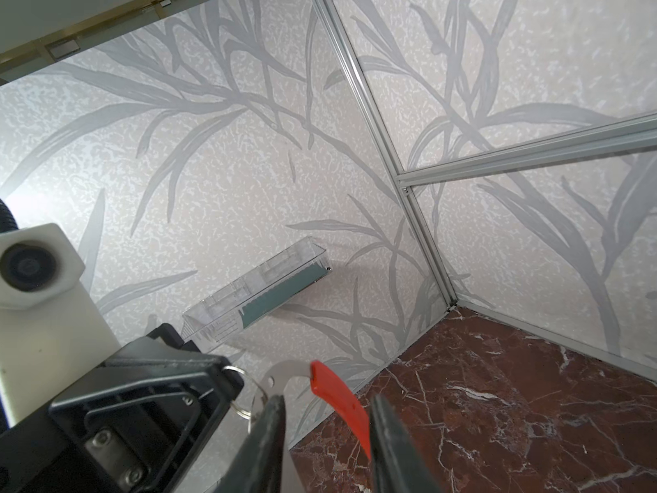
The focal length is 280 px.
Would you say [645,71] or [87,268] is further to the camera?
[87,268]

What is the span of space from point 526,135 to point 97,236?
843mm

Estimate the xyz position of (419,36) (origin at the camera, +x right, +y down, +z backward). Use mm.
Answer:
(173, -376, -536)

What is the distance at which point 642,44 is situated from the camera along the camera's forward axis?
31.6 centimetres

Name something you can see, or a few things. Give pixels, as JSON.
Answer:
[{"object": "keyring", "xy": [260, 390]}]

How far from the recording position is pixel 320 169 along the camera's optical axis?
0.730 metres

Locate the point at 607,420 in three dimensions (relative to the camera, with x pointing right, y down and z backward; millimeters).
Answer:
(433, 254, -437)

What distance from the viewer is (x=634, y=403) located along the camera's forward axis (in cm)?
43.9

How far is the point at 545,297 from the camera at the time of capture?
59.8 cm

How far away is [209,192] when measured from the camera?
2.125 ft

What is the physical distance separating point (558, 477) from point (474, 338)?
1.003 ft

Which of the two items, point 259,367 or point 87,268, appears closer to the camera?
point 87,268

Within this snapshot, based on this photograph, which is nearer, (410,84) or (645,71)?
(645,71)

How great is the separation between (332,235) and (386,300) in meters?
0.254

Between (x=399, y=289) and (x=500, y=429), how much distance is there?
1.325ft

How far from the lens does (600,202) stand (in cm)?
42.7

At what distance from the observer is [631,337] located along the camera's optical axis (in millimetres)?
486

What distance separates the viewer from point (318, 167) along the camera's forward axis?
2.387 feet
